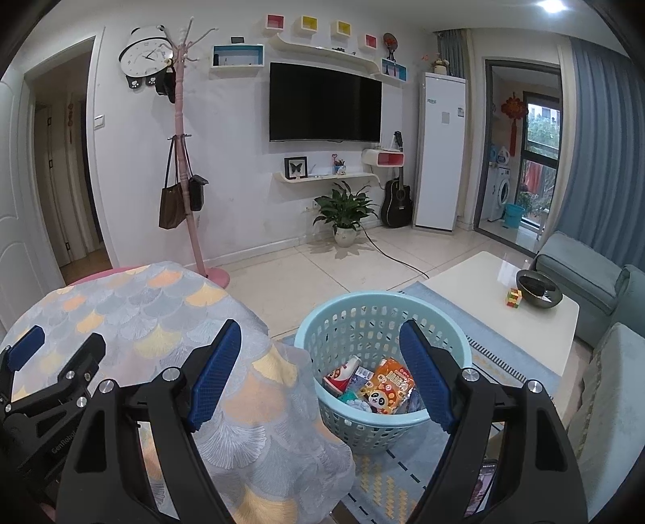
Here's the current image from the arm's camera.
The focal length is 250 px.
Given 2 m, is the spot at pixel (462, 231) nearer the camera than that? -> no
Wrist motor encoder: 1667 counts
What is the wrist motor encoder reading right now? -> The wrist motor encoder reads 1667 counts.
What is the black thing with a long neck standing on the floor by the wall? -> It is a guitar.
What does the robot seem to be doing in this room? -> It seems to be handling snack packages in a laundry-style basket.
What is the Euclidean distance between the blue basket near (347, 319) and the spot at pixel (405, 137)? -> 2.44 m
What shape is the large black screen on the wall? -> The screen is rectangular.
